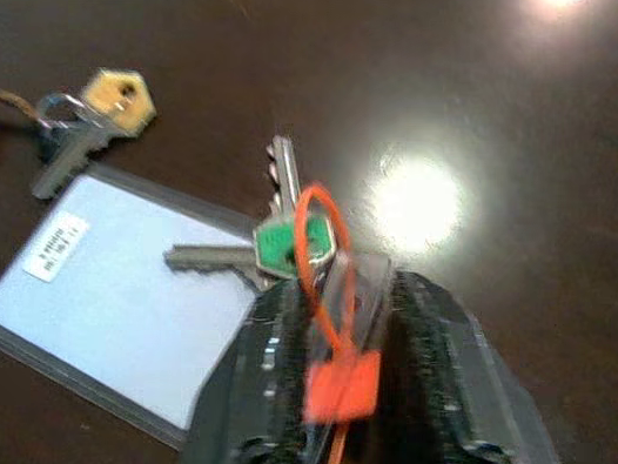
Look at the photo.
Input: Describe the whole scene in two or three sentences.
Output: Several keys lie on a dark, shiny surface, some with a green head and one with a yellowish head, near a white card in a clear holder. The dark fingers of a gripper reach in from the bottom, next to an orange loop. A bright light is reflected on the surface.
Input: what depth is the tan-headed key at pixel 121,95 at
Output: about 15.3cm
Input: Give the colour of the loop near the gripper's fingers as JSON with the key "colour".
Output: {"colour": "orange"}
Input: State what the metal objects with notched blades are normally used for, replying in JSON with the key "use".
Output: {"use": "opening and closing locks"}
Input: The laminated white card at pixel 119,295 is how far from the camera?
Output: about 13.2cm
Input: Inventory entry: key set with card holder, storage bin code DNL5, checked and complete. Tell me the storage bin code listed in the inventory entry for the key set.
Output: The storage bin code for the key set is DNL5.
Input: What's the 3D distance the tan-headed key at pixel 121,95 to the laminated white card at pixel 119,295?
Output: about 6.6cm
